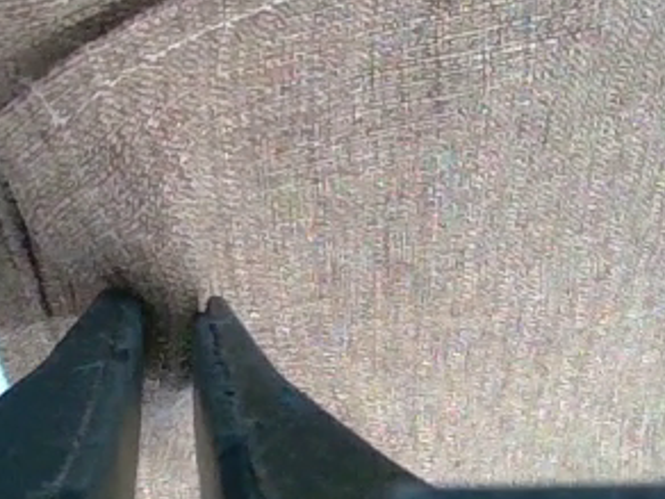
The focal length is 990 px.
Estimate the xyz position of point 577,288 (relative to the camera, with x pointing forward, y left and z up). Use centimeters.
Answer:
(21.0, -4.8, -0.7)

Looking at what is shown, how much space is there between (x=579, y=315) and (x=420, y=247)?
0.052 m

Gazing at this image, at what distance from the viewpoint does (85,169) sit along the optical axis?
137 millimetres

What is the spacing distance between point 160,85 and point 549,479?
161mm

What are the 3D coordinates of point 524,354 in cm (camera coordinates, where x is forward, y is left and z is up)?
(21.6, -3.9, -2.2)

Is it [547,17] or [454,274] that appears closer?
[547,17]

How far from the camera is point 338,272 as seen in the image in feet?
0.578

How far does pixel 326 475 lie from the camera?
0.080 meters

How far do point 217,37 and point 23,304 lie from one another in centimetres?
5.0

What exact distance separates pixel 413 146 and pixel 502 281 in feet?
0.145

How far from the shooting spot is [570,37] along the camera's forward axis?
0.539 feet

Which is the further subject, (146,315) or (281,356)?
(281,356)

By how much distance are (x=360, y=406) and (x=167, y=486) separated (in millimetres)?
43

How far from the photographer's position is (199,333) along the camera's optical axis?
122 mm

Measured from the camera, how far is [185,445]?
181 millimetres

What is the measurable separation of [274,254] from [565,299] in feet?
0.236

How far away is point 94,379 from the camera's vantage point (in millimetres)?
102

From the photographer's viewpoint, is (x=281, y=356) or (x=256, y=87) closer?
(x=256, y=87)

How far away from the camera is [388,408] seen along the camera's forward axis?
8.19 inches

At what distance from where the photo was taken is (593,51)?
169mm

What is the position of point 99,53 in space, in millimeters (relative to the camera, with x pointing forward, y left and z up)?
(127, 31, 26)
